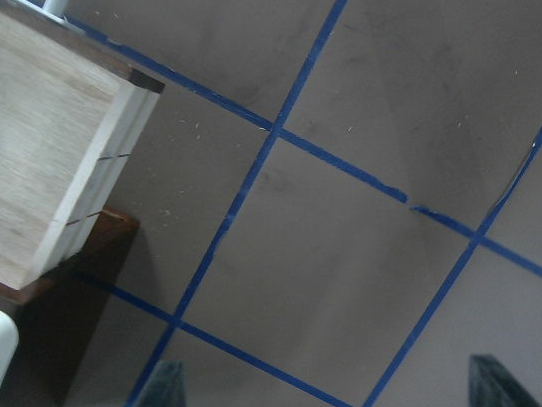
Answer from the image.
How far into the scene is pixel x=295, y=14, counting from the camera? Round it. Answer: About 45 centimeters.
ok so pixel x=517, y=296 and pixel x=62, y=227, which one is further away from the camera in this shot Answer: Pixel x=517, y=296.
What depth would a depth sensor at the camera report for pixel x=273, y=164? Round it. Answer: About 48 centimeters.
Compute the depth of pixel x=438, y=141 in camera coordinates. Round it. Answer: About 46 centimeters.
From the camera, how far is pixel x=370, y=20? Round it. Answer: About 45 centimeters.
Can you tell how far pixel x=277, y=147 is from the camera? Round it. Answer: About 48 centimeters.
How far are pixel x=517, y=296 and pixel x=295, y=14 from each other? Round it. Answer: About 37 centimeters.
